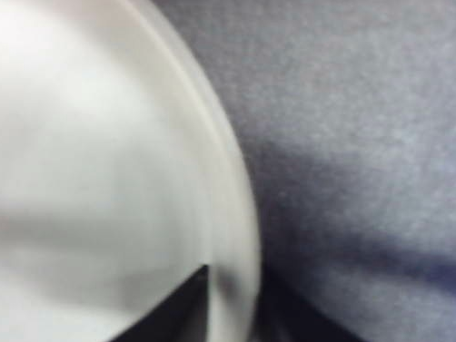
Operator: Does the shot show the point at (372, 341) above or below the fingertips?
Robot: below
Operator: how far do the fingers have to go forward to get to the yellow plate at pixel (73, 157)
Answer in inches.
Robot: 1.1 in
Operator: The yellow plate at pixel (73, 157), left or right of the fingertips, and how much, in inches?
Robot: left: 2.1 in
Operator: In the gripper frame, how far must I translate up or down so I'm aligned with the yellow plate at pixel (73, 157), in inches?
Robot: up: 1.4 in
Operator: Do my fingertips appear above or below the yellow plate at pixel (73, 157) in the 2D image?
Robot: below
